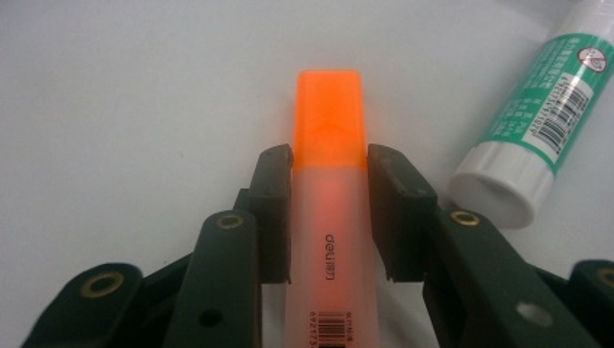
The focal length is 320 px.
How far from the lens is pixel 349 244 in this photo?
8.2 cm

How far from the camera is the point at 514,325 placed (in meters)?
0.045

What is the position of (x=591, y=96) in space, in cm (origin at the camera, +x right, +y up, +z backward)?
(9.0, 2.4, -9.9)

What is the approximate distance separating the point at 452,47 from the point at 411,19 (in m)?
0.024

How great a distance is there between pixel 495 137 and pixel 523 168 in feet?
0.044

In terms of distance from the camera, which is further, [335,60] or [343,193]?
[335,60]

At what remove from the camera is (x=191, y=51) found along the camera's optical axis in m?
0.140

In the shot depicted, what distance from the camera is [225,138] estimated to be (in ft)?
0.397

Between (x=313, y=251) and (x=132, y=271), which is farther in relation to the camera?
(x=313, y=251)

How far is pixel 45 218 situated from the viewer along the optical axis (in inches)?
4.24

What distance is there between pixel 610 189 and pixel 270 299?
0.402 feet

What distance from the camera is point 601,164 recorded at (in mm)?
114

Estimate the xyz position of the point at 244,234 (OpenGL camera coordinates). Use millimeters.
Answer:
(-13, -13, -66)

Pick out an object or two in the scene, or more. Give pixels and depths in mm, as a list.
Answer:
- bright orange cap [329,121]: 97 mm
- white cap [501,183]: 86 mm

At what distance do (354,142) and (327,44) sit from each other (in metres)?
0.068

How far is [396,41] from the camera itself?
0.464 ft

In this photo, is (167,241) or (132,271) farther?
(167,241)

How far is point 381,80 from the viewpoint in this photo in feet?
0.433
